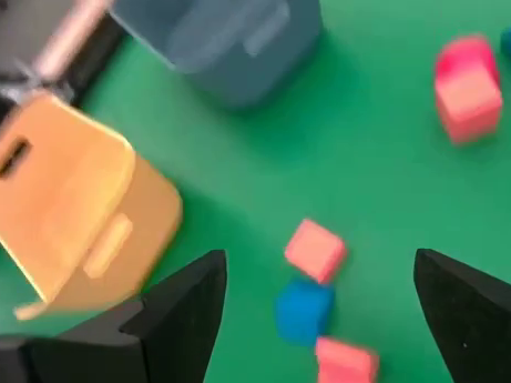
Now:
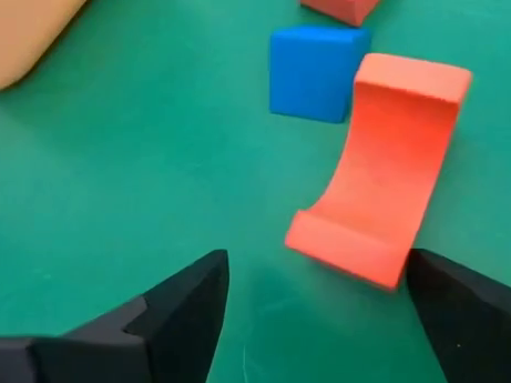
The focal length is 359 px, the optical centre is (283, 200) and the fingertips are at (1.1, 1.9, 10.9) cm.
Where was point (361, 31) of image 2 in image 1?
[326, 291]
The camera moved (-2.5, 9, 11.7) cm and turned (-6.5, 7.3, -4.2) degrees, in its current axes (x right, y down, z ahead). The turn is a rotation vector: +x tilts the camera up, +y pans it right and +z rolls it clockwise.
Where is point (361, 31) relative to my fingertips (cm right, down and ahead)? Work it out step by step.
In image 1: (326, 291)
Lens distortion: small
With the camera's turn undone = (326, 291) rotated by (6.5, -7.3, 4.2) degrees = (275, 249)
Disparity in y = 249 − 31 = 218 px
Pixels from centre = 249 − 200 = 49 px
Depth = (focal length × move down − pixels from centre × move ahead) / disparity = (359 × 9 − 49 × 11.7) / 218 = (3231 − 573.3) / 218 = 2657.7 / 218 = 12.2 cm
Right of the camera = (x − centre x) × depth / focal length = (361 − 283) × 12.2 / 359 = 2.7 cm
Down from the camera = (y − centre y) × depth / focal length = (31 − 200) × 12.2 / 359 = -5.7 cm
From the fingertips = (right, down, depth) − fingertips = (2.7, -5.7, 12.2) − (1.1, 1.9, 10.9) = (1.6, -7.6, 1.3) cm
Between the fingers? no
